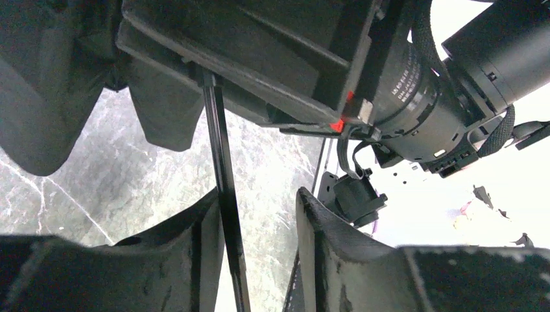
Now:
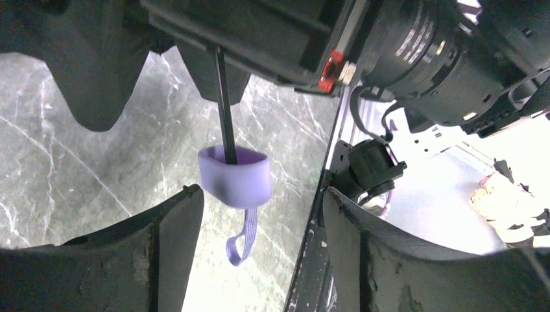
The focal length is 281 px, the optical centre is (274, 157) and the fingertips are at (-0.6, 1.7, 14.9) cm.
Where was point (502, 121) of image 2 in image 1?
[463, 161]
